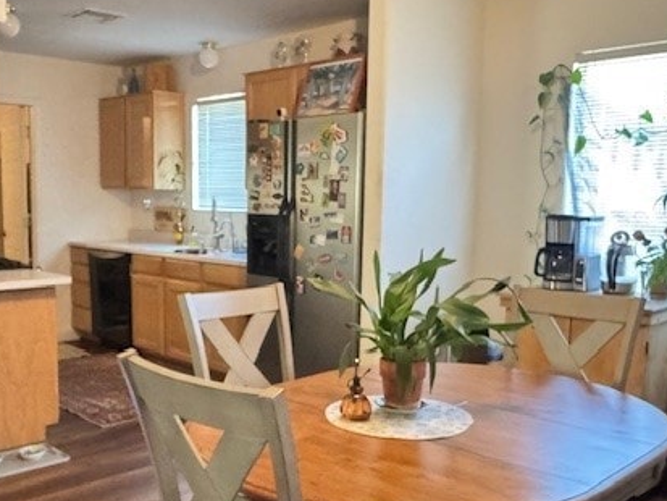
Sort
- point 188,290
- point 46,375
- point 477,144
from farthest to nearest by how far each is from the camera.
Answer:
point 188,290
point 477,144
point 46,375

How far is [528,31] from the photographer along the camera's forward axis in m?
4.01

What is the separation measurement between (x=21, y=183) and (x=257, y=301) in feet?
14.2

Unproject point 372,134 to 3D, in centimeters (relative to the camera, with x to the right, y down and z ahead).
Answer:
(19, -57, 362)

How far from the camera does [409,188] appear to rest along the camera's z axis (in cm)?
373

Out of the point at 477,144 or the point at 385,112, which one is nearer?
the point at 385,112

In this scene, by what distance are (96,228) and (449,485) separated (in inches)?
214

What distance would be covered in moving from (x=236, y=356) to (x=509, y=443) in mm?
939

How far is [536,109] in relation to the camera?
398cm

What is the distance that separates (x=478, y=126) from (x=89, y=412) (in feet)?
9.21

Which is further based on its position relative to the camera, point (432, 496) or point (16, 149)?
point (16, 149)

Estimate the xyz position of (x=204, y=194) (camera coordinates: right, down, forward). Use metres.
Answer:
(-1.09, -0.47, 5.93)

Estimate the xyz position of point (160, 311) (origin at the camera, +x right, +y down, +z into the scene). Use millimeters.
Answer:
(-1310, 459, 5277)

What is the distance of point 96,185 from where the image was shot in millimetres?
6245

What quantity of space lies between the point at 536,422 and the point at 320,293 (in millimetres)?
2290

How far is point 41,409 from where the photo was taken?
3453mm

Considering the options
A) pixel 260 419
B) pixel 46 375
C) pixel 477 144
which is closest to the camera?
pixel 260 419

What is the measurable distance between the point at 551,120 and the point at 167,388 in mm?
3150

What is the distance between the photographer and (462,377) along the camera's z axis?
2.29m

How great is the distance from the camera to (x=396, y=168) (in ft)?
11.9

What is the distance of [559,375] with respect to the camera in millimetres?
2364

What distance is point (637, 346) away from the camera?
3.13 meters

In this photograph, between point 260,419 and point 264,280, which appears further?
point 264,280
